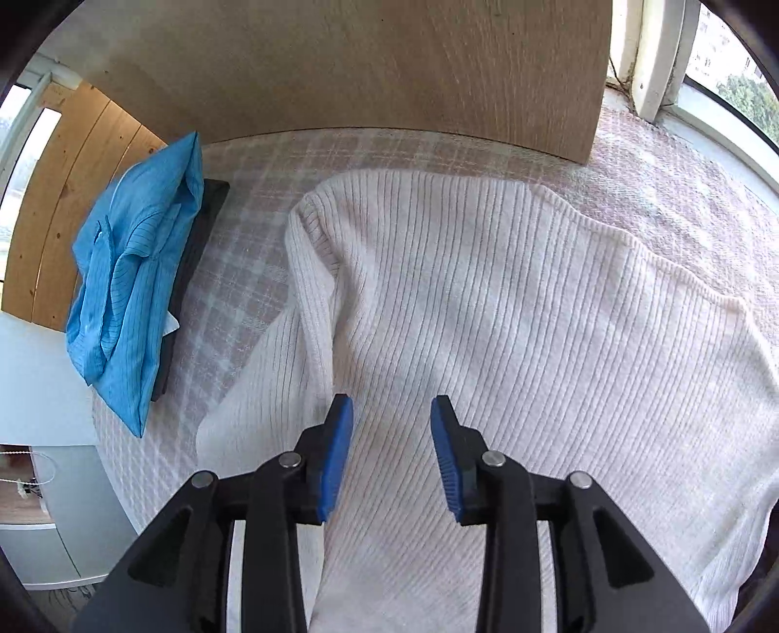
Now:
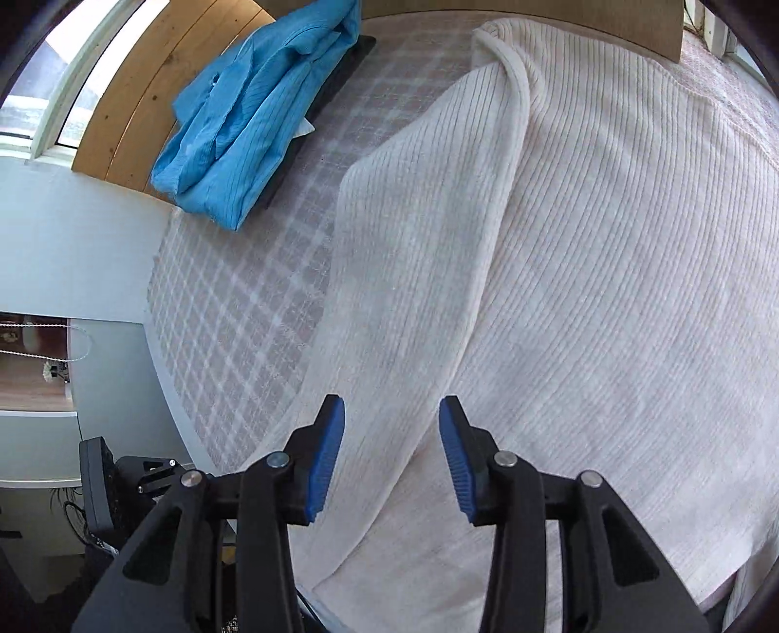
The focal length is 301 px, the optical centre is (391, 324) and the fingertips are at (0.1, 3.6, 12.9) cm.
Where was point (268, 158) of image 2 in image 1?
[146, 366]
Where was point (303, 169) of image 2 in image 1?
[181, 361]
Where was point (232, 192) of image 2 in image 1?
[126, 407]
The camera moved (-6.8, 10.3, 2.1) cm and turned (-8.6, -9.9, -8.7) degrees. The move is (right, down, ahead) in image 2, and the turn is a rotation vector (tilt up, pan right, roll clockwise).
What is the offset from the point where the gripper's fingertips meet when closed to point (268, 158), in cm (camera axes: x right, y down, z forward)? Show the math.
Match in image 1: (146, 366)
Lens distortion: too large to triangulate
Depth by eye ≈ 20.2 cm
Right of the camera ≈ -10.1 cm
Down from the camera ≈ -13.6 cm
From the fingertips = (right, down, depth) - fingertips = (-10.1, -13.6, 20.2) - (0.1, 3.6, 12.9) = (-10.2, -17.2, 7.3) cm
Would closing now pinch that exact spot? no
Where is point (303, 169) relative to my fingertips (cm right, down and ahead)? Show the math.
Match in image 1: (181, 361)
Lens distortion: too large to triangulate
Depth by eye ≈ 21.9 cm
Right of the camera ≈ -7.4 cm
Down from the camera ≈ -13.0 cm
From the fingertips = (right, down, depth) - fingertips = (-7.4, -13.0, 21.9) - (0.1, 3.6, 12.9) = (-7.5, -16.6, 9.0) cm
Would closing now pinch that exact spot? no
